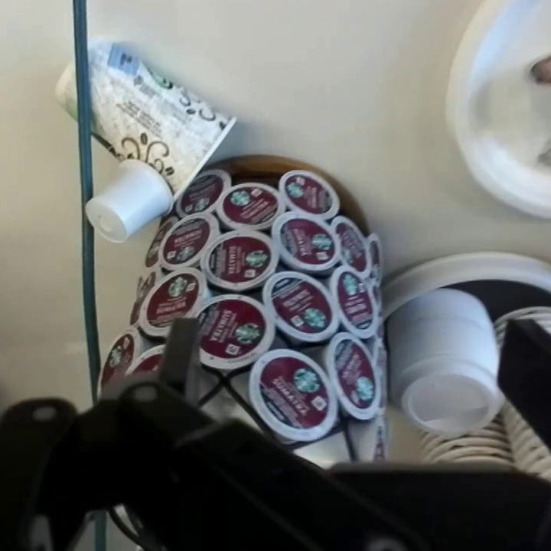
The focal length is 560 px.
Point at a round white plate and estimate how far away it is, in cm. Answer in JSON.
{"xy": [469, 122], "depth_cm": 42.3}
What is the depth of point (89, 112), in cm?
38.9
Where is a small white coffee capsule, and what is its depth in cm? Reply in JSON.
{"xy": [128, 200], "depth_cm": 38.3}
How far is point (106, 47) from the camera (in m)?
0.396
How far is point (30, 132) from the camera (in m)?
0.484
